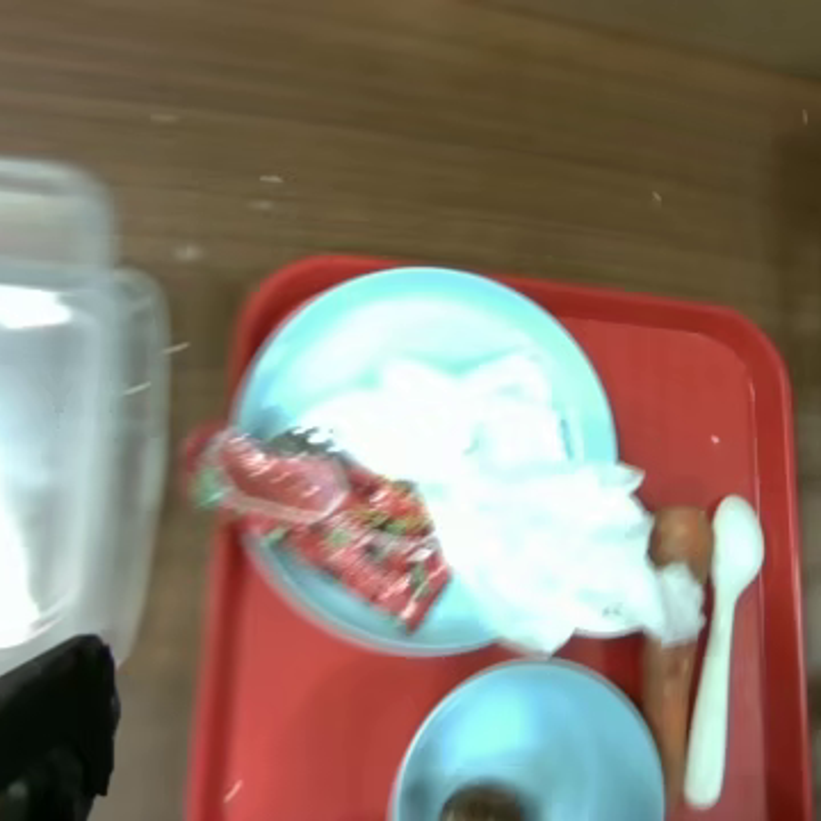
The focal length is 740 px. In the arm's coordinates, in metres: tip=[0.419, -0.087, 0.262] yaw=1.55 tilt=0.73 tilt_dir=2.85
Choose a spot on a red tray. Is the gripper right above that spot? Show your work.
Red tray: pixel (313, 708)
Spot straight below the gripper: (344, 614)
Error right in the picture: about -0.010 m
Error up in the picture: about -0.042 m
Picture right, in the arm's axes = (cos(yaw), sin(yaw)) = (cos(1.55), sin(1.55)) = (0.021, 1.000)
Picture up, in the arm's axes = (-sin(yaw), cos(yaw)) = (-1.000, 0.021)
Move = error right * picture right + error up * picture up = -0.010 * (0.021, 1.000) + (-0.042) * (-1.000, 0.021) = (0.042, -0.011) m
Goal = tip + move = (0.419, -0.087) + (0.042, -0.011) = (0.461, -0.098) m
Distance to move = sqrt(0.042^2 + (-0.011)^2) = 0.043 m
Lined up (within 0.02 m)? 0.043 >= 0.02, so no
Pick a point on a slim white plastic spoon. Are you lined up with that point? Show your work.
Slim white plastic spoon: pixel (735, 521)
Spot straight below the gripper: (344, 614)
Error right in the picture: about 0.208 m
Error up in the picture: about 0.050 m
Picture right, in the arm's axes = (cos(yaw), sin(yaw)) = (cos(1.55), sin(1.55)) = (0.021, 1.000)
Picture up, in the arm's axes = (-sin(yaw), cos(yaw)) = (-1.000, 0.021)
Move = error right * picture right + error up * picture up = 0.208 * (0.021, 1.000) + 0.050 * (-1.000, 0.021) = (-0.046, 0.209) m
Goal = tip + move = (0.419, -0.087) + (-0.046, 0.209) = (0.373, 0.122) m
Distance to move = sqrt((-0.046)^2 + 0.209^2) = 0.214 m
Lined up (within 0.02 m)? 0.214 >= 0.02, so no
